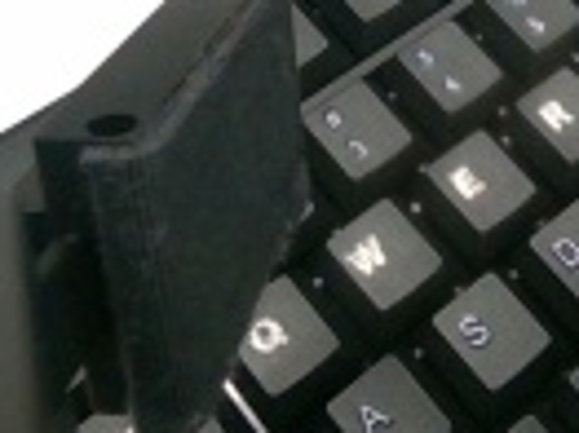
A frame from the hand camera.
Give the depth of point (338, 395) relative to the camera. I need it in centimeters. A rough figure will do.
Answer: About 14 centimeters.
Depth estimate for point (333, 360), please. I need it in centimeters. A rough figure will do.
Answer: About 14 centimeters.
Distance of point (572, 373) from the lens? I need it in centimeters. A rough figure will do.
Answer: About 13 centimeters.
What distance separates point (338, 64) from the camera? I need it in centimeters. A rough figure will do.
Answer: About 16 centimeters.
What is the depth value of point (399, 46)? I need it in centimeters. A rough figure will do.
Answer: About 16 centimeters.
